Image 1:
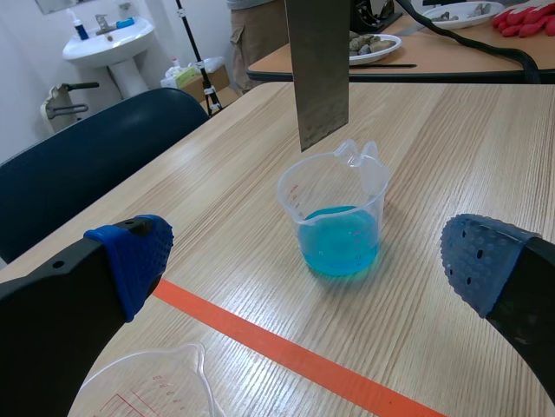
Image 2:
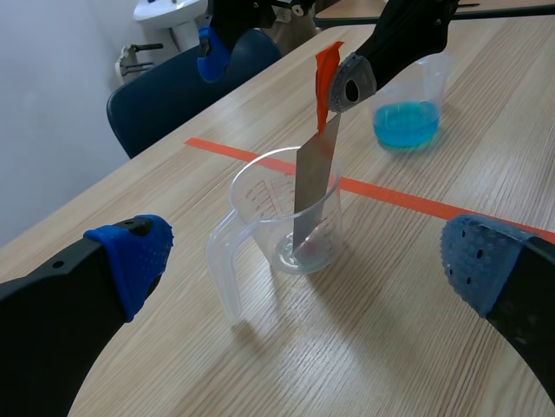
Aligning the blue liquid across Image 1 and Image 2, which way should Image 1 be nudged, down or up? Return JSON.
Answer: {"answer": "up"}
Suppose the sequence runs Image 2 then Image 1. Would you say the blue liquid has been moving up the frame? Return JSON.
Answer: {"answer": "no"}
